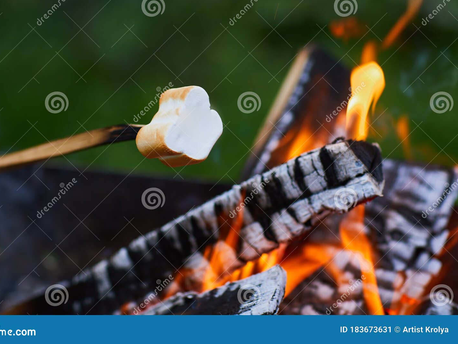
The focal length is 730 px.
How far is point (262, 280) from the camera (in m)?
0.362
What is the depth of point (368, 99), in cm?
40.6
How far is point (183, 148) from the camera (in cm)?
33.5
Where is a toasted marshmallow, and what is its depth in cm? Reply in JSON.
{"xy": [181, 128], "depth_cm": 33.5}
